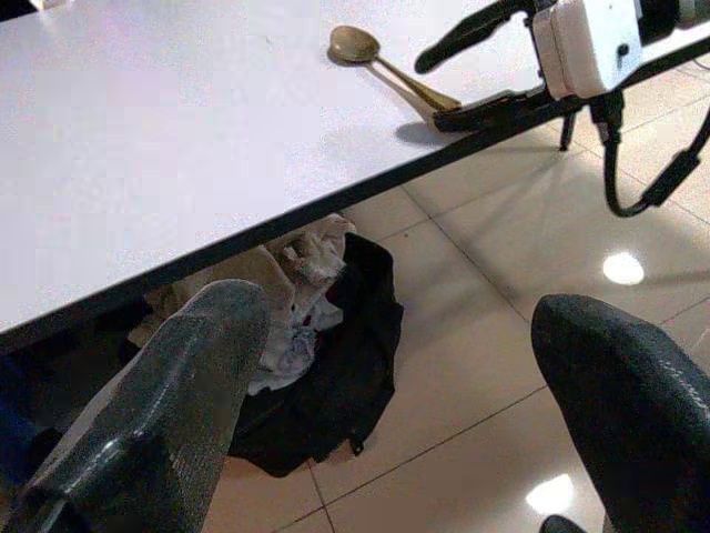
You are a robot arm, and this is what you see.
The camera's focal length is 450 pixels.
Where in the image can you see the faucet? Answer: I can't tell, because I don't see any faucet.
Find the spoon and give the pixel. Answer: [362, 43]
